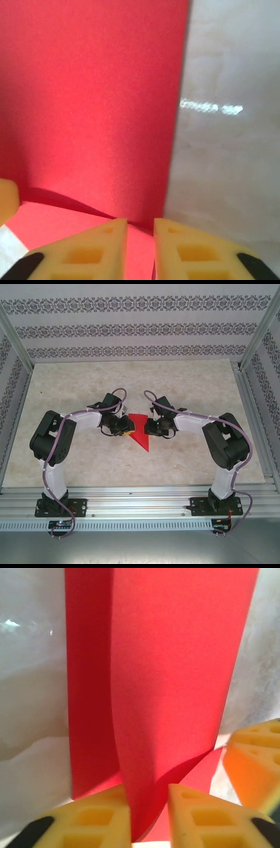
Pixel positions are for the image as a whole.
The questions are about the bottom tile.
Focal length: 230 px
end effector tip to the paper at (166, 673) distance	5 cm
